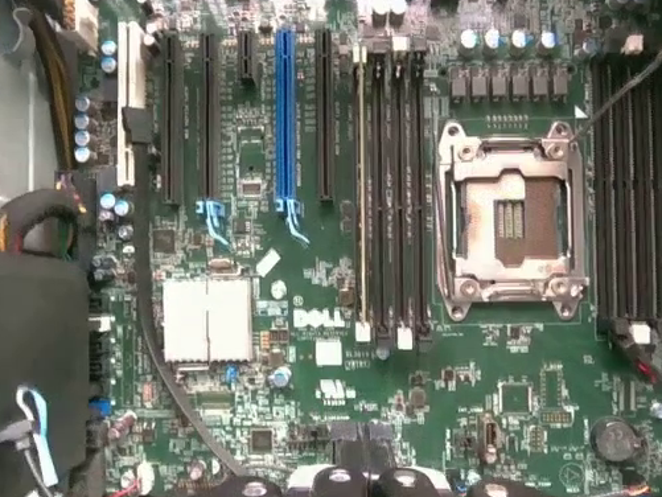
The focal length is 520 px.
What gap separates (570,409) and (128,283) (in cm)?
24.2

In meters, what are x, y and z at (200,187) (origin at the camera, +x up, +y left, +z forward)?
(0.033, 0.070, 0.279)

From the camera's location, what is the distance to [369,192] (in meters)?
0.275

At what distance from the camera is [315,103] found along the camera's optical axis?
282mm

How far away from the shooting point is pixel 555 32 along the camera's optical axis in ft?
0.921

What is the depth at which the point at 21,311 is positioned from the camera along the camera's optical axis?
0.201 metres

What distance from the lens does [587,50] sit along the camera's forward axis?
0.272 meters

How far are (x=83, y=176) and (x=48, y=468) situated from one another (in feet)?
0.493

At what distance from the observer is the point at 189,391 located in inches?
10.67

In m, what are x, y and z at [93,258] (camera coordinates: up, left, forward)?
(-0.005, 0.124, 0.269)

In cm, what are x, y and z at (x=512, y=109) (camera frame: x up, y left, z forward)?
(7.3, -9.5, 27.7)

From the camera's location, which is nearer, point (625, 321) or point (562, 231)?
point (625, 321)

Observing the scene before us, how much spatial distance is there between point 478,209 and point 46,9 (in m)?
0.226

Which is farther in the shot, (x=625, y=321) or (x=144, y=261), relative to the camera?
(x=144, y=261)

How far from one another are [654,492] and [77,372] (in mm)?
293

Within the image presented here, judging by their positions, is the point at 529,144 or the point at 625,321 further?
the point at 529,144

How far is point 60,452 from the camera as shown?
0.223 m

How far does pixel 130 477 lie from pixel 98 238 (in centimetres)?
12.9

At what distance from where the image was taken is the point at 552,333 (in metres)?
0.267

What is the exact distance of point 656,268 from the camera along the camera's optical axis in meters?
0.267

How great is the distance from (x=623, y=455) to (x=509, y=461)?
56mm
